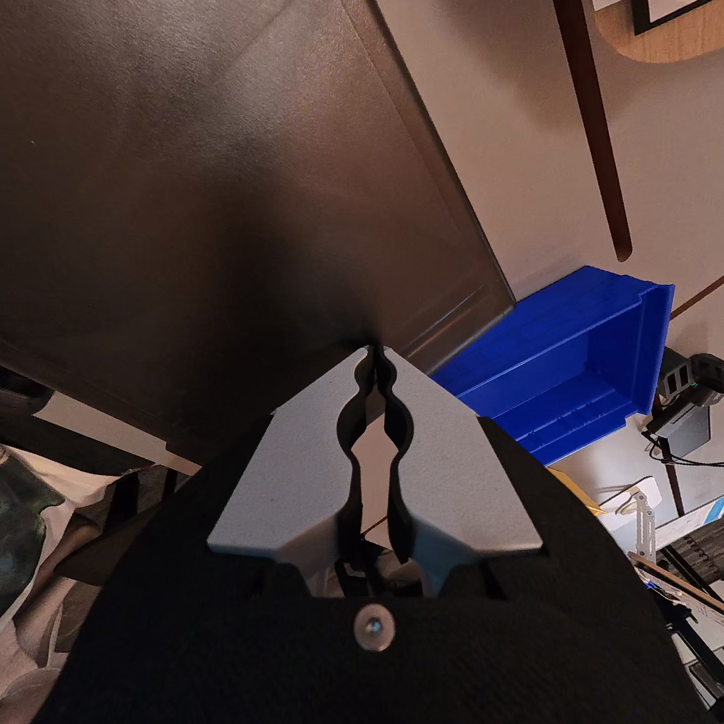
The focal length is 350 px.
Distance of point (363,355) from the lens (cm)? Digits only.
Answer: 12.2
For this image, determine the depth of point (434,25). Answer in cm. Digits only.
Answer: 27.5
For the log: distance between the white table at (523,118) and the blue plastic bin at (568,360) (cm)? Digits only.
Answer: 33.0
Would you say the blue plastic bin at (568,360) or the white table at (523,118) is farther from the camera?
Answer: blue plastic bin
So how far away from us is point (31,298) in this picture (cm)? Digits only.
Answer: 11.4
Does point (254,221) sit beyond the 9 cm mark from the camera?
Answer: yes
